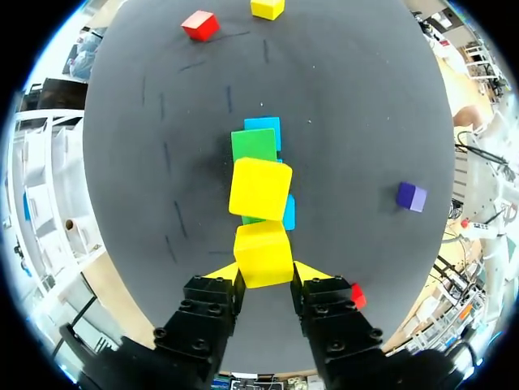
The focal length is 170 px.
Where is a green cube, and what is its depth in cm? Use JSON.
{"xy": [255, 144], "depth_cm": 11.0}
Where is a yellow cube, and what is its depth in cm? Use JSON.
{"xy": [262, 245], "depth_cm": 8.7}
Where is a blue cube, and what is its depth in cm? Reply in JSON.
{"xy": [269, 122], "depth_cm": 13.5}
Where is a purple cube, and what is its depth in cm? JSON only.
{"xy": [411, 197], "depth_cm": 15.2}
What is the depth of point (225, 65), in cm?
14.3
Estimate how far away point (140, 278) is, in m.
0.22
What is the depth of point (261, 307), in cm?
22.7
